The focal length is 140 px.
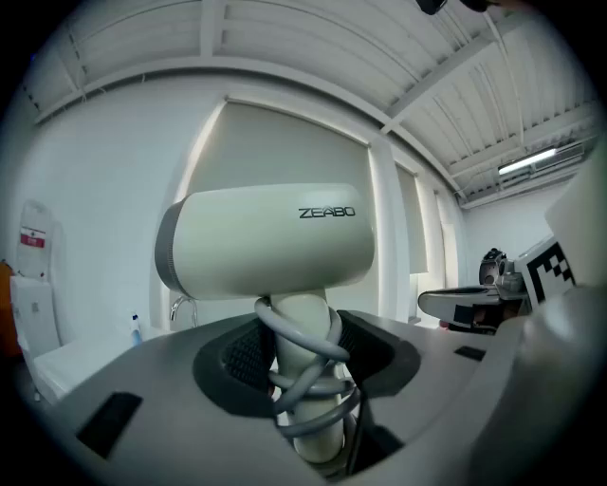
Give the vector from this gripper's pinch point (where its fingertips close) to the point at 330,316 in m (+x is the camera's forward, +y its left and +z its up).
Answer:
(-0.026, -0.009, 0.006)

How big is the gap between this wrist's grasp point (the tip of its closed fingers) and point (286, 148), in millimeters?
1167

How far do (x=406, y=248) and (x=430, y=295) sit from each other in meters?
1.300

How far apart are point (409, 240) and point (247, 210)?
74.49 inches

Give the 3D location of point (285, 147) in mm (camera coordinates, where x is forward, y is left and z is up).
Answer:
(973, 139, 725)

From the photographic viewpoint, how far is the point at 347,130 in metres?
1.243

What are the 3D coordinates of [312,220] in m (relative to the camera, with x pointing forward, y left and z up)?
(0.070, -0.004, 0.011)

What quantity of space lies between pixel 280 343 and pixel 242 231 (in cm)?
7.0

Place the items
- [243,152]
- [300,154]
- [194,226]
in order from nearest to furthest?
[194,226]
[243,152]
[300,154]

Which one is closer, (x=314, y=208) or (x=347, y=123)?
(x=314, y=208)

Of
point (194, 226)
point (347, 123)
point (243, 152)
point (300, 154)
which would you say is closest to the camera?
point (194, 226)

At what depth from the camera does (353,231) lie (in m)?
0.073

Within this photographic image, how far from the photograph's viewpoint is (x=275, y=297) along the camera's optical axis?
0.260 ft

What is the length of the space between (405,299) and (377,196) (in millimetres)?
1008

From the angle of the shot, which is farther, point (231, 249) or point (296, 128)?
point (296, 128)

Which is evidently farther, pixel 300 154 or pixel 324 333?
pixel 300 154

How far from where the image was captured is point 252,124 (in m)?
0.887

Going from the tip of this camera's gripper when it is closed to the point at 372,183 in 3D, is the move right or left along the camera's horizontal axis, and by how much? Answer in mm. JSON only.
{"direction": "right", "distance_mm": 684}

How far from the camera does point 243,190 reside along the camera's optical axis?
0.253 ft

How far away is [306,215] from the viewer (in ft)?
0.233

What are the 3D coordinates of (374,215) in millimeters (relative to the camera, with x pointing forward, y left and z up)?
(1252, -655, 248)

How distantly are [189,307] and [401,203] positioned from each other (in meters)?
1.853

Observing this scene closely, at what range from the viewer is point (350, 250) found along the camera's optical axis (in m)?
0.074

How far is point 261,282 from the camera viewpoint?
74mm

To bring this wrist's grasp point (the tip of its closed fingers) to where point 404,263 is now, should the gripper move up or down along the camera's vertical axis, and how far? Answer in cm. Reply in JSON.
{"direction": "down", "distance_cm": 13.5}

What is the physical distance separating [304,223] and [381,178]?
61.13 inches

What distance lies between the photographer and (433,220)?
1.628 metres
